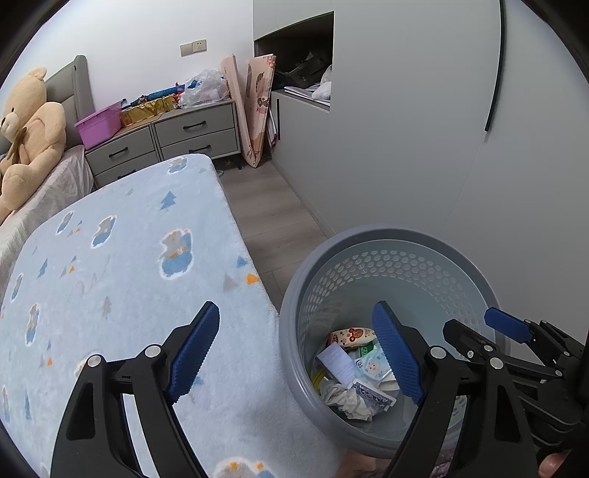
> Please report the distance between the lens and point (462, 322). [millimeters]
238 mm
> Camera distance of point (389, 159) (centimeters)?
47.1 cm
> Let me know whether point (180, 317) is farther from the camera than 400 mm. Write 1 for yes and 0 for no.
0
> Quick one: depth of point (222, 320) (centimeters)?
21.4 cm
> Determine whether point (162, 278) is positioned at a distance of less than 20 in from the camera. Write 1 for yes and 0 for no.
1
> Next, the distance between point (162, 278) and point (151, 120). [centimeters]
118.5 cm
